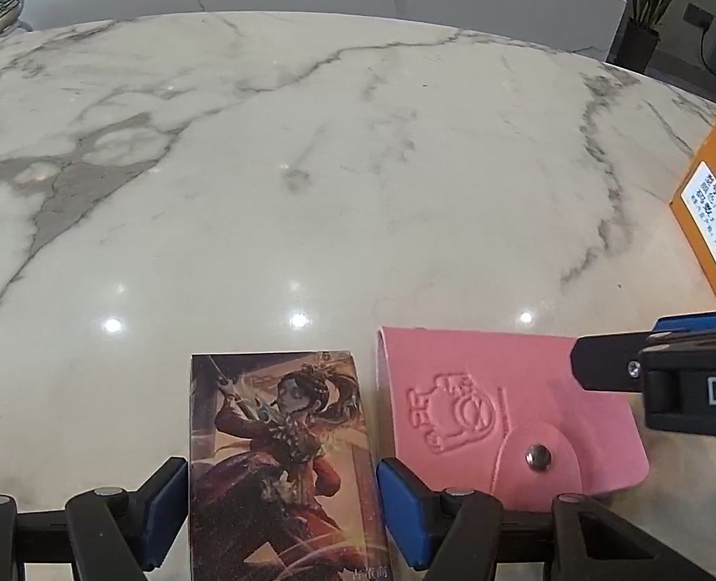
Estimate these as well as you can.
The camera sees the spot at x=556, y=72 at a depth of 44.8 centimetres.
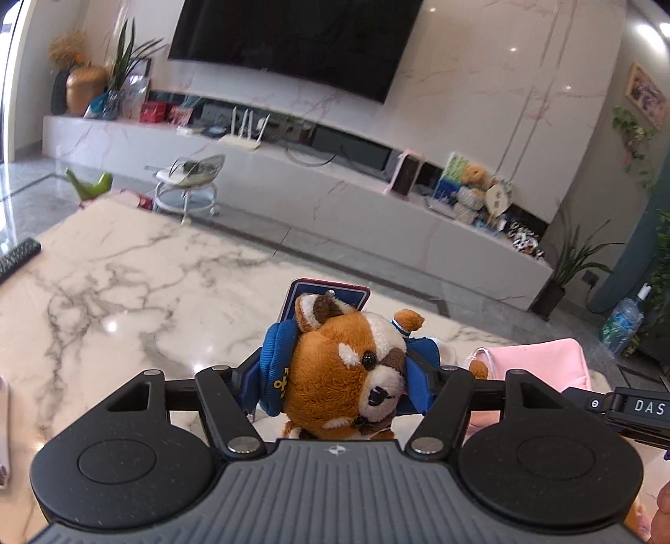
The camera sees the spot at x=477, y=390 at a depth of 8.7 centimetres.
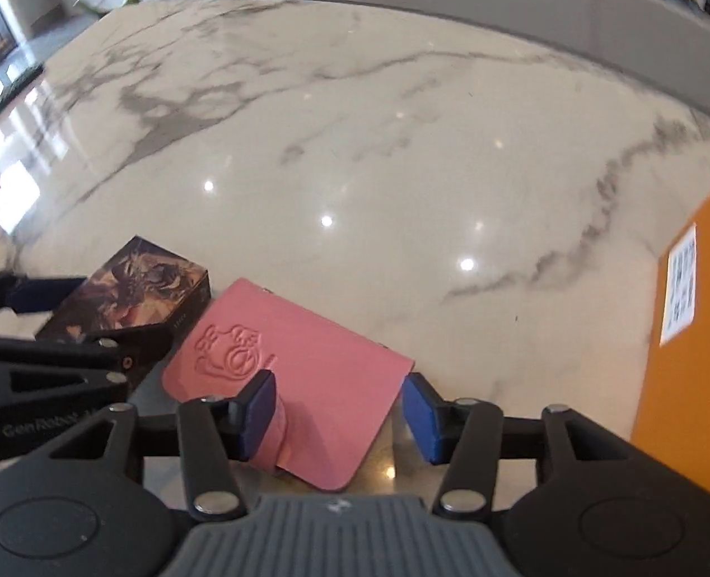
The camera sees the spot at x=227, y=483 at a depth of 6.2 centimetres.
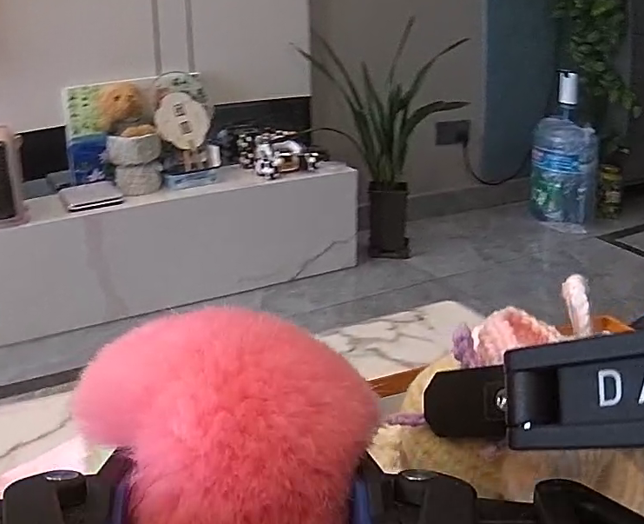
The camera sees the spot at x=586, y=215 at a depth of 233.0 centimetres.
